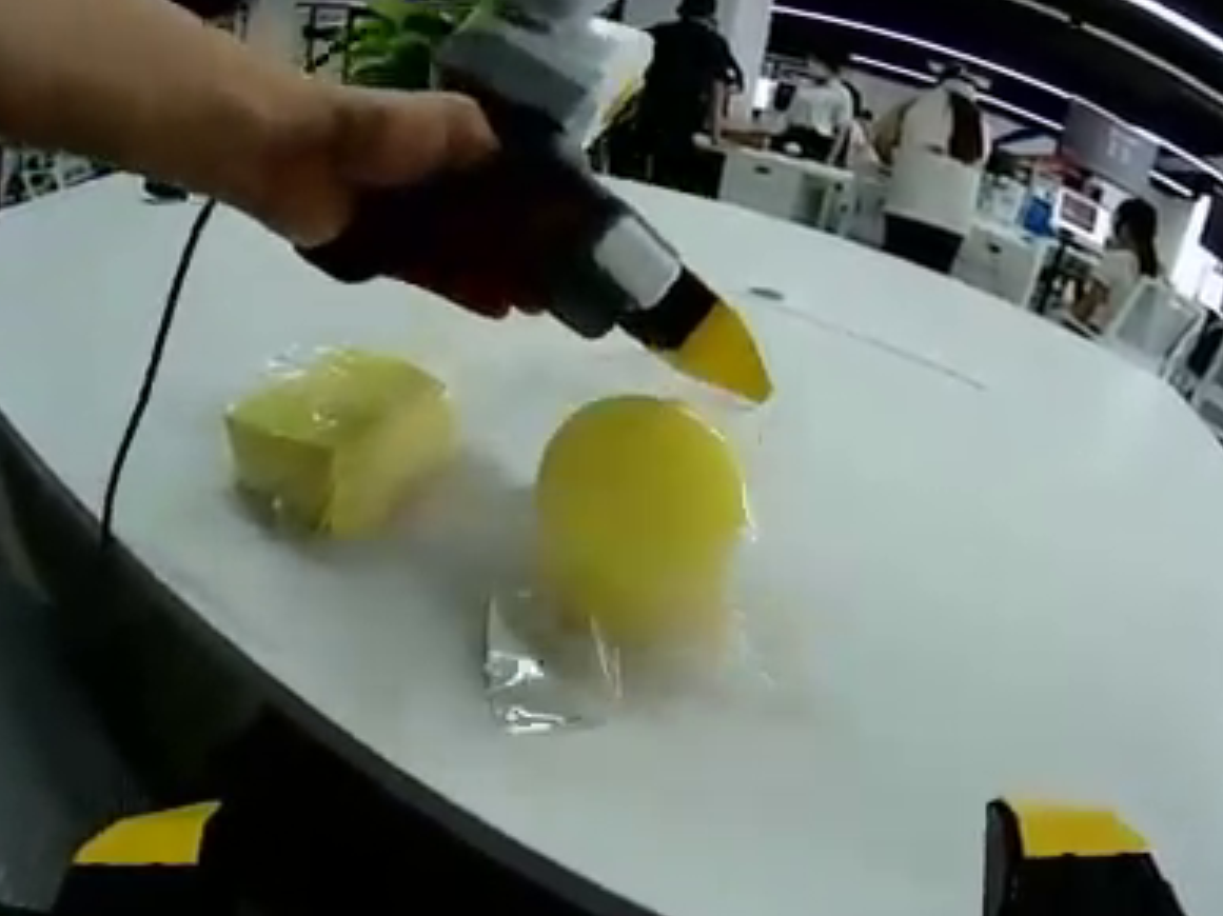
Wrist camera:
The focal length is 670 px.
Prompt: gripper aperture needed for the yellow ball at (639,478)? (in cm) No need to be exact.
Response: Approximately 7 cm.

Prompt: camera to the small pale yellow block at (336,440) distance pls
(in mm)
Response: Approximately 249 mm.

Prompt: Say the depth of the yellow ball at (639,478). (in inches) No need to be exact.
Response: Approximately 9 in.

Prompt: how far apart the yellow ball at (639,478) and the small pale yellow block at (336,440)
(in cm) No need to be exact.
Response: Approximately 12 cm.

